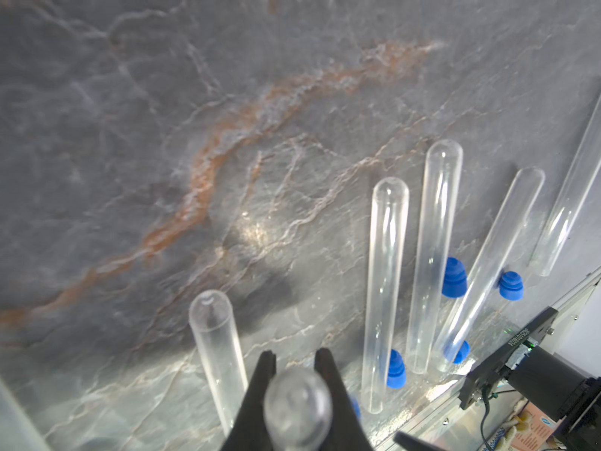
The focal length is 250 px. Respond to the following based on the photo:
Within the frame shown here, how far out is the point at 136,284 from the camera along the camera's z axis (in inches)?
2.85

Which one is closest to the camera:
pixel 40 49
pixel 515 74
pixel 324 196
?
pixel 40 49

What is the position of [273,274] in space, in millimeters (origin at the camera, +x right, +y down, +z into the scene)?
(-11, 18, 97)

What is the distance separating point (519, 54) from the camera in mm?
118

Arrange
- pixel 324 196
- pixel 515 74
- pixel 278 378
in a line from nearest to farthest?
pixel 278 378, pixel 324 196, pixel 515 74

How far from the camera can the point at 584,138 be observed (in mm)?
191

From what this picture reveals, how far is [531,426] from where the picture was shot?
0.587 m

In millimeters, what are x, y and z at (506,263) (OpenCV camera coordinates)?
(168, 29, 216)

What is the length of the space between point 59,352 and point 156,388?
0.035m

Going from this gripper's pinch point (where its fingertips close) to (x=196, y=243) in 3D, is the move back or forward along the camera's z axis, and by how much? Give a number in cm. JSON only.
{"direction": "back", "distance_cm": 1.9}

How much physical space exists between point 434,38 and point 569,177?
0.199 m

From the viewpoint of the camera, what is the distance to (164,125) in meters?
0.061

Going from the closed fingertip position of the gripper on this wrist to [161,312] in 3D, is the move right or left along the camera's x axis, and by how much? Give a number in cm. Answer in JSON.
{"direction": "left", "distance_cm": 4.1}

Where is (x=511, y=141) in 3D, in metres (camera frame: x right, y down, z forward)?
(0.116, -0.044, 0.144)

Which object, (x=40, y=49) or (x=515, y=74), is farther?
(x=515, y=74)

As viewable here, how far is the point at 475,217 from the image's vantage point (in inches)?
6.23

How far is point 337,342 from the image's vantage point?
0.450 feet

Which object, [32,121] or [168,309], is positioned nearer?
[32,121]

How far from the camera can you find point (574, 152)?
0.194 metres

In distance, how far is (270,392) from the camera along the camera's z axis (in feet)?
0.223

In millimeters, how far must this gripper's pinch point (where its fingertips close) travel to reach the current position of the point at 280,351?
22

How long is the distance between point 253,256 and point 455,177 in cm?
9.9

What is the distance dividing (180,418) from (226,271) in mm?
66

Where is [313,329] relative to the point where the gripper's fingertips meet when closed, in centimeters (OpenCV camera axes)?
(1.0, -0.2, 2.7)

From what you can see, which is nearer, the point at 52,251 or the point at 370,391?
the point at 52,251

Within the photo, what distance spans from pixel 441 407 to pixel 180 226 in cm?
35.8

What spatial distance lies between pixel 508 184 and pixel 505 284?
0.320ft
